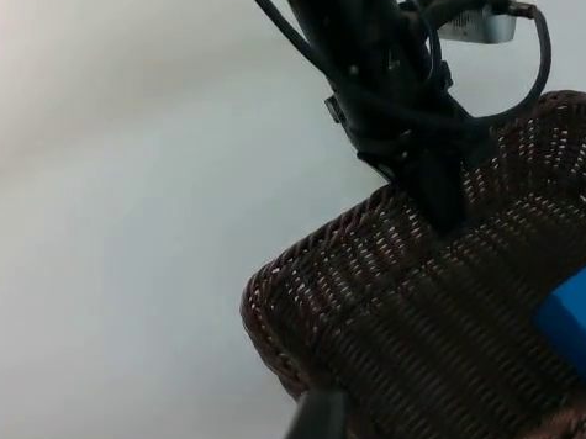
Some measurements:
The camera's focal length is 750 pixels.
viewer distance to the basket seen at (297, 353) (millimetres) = 444
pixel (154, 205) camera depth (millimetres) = 578
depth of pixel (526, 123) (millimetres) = 511
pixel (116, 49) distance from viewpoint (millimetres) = 681
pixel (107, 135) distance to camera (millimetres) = 622
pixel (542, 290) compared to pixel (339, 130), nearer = pixel (542, 290)
